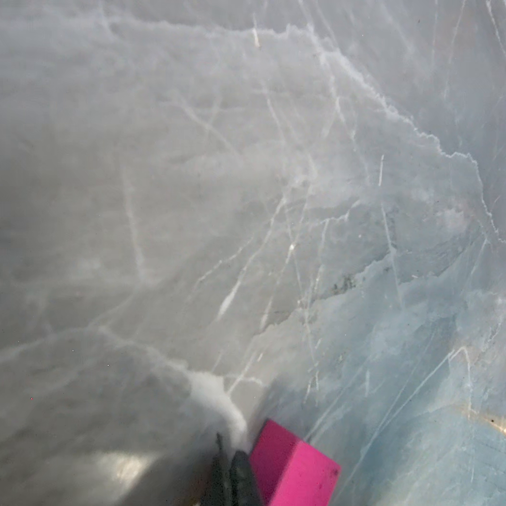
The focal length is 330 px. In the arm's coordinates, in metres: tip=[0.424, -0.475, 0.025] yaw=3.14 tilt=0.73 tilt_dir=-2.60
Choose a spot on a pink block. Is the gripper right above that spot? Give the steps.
Pink block: pixel (296, 475)
Going straight down, the gripper lands at: (223, 461)
Offset right in the image: about 0.019 m
Offset up in the image: about -0.005 m
Image right, in the arm's axes = (cos(yaw), sin(yaw)) = (cos(3.14), sin(3.14)) = (-1.000, 0.002)
Image up, in the arm's axes = (-sin(yaw), cos(yaw)) = (-0.002, -1.000)
Move = offset right * image right + offset up * image up = 0.019 * (-1.000, 0.002) + (-0.005) * (-0.002, -1.000) = (-0.019, 0.005) m
Target = tip + move = (0.424, -0.475) + (-0.019, 0.005) = (0.405, -0.470) m
Length of the move = sqrt((-0.019)^2 + 0.005^2) = 0.01965 m
Lined up (within 0.02 m)? 0.01965 < 0.02, so yes
